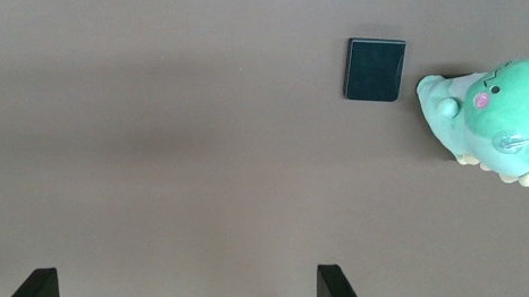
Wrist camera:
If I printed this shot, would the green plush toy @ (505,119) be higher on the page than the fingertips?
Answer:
yes
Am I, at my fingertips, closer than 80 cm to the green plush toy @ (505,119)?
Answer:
yes
